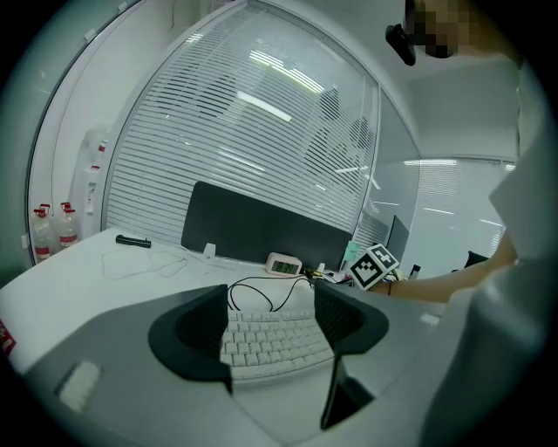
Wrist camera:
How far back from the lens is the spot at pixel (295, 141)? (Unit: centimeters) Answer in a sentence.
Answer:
The depth of the spot at pixel (295, 141) is 53.6 cm.
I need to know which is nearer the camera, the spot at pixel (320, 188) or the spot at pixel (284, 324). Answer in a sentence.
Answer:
Checking the spot at pixel (320, 188) against the spot at pixel (284, 324), the one with less depth is the spot at pixel (284, 324).
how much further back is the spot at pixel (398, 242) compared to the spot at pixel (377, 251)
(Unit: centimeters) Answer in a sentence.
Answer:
In this image, the spot at pixel (398, 242) is behind the spot at pixel (377, 251) by roughly 57.6 cm.
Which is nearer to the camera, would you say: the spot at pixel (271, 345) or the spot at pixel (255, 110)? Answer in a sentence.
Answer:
Of the spot at pixel (271, 345) and the spot at pixel (255, 110), the shallower in depth is the spot at pixel (271, 345).
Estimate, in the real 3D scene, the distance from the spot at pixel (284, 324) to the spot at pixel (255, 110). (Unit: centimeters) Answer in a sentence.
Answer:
The spot at pixel (284, 324) and the spot at pixel (255, 110) sit about 71.0 cm from each other.
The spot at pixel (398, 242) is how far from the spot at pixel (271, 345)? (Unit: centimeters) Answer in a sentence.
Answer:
A straight line from the spot at pixel (271, 345) to the spot at pixel (398, 242) would be 116.9 cm long.
